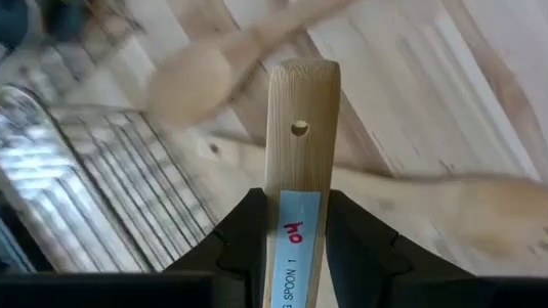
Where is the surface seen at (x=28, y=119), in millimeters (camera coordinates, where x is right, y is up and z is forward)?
(-275, 39, 361)

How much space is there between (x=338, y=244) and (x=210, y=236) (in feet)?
0.115

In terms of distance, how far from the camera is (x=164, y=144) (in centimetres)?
32.2

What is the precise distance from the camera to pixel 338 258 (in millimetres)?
89

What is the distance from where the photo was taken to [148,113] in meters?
0.318

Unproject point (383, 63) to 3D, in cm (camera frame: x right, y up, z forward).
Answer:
(8.3, 6.8, 25.3)

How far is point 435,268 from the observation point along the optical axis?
0.062 meters

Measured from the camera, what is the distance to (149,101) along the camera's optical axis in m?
0.315

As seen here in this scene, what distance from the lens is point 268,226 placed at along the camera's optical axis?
0.329 ft

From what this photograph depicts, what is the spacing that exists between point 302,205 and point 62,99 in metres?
0.342

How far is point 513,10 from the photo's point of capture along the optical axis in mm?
223

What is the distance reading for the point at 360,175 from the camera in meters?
0.280

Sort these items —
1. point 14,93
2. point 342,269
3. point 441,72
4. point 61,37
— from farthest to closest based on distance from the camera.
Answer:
point 14,93 → point 61,37 → point 441,72 → point 342,269

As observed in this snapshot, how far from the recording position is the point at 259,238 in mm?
75

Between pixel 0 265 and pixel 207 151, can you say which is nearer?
pixel 207 151

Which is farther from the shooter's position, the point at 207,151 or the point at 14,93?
the point at 14,93

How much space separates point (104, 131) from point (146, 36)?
10.9 cm

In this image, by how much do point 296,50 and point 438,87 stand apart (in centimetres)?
11.1

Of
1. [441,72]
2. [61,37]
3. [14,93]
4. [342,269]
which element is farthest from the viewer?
[14,93]

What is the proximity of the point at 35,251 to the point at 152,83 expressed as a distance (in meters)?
0.277

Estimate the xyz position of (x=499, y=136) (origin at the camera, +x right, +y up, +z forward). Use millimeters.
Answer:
(165, 13, 245)

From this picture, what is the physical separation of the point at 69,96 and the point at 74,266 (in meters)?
0.210

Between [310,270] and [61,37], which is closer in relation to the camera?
[310,270]
